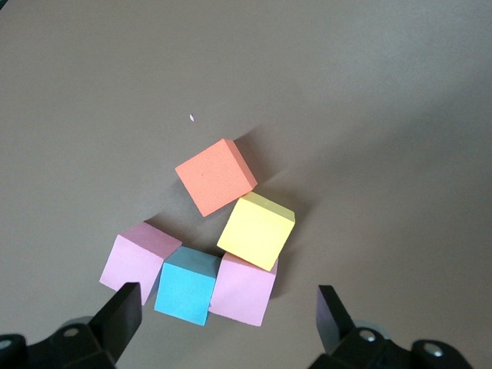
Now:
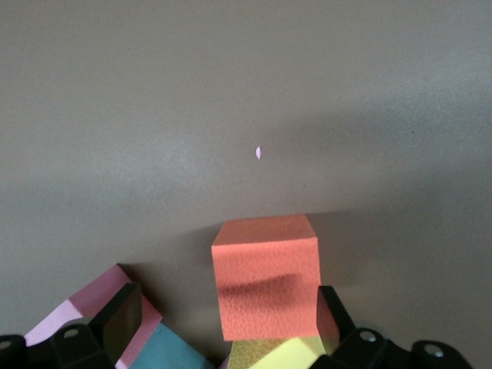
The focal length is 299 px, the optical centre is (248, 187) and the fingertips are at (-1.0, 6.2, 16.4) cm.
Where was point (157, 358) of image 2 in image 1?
[183, 258]
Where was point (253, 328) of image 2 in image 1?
[212, 199]
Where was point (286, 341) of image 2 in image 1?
[236, 203]
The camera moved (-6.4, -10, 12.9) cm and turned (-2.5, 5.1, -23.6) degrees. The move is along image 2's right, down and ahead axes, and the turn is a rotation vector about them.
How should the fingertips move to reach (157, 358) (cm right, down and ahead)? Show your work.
Same point in image 1: (183, 258)
Lens distortion: small
With the camera's turn undone = (183, 258) rotated by (2.5, -5.1, 23.6) degrees = (135, 209)
Disparity in y = 209 - 358 = -149 px
Pixels from centre = 209 - 187 = 22 px
Depth = (focal length × move down - pixels from centre × move ahead) / disparity = (299 × (-10) - 22 × 12.9) / (-149) = (-2990 - 283.8) / (-149) = -3273.8 / (-149) = 22.0 cm
Right of the camera ≈ -6.8 cm
Down from the camera ≈ 12.8 cm
Offset = (right, down, depth) - fingertips = (-6.8, 12.8, 22.0) - (-1.0, 6.2, 16.4) = (-5.8, 6.6, 5.6) cm
Would closing now pinch that exact spot? no
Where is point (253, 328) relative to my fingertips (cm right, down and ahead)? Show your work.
Same point in image 1: (212, 199)
Lens distortion: small
With the camera's turn undone = (212, 199) rotated by (2.5, -5.1, 23.6) degrees = (186, 165)
Disparity in y = 165 - 328 = -163 px
Pixels from centre = 165 - 187 = -22 px
Depth = (focal length × move down - pixels from centre × move ahead) / disparity = (299 × (-10) - (-22) × 12.9) / (-163) = (-2990 - (-283.8)) / (-163) = -2706.2 / (-163) = 16.6 cm
Right of the camera = (x - centre x) × depth / focal length = (253 - 248) × 16.6 / 299 = 0.3 cm
Down from the camera = (y - centre y) × depth / focal length = (328 - 187) × 16.6 / 299 = 7.8 cm
Offset = (right, down, depth) - fingertips = (0.3, 7.8, 16.6) - (-1.0, 6.2, 16.4) = (1.3, 1.6, 0.2) cm
Would closing now pinch that exact spot? maybe
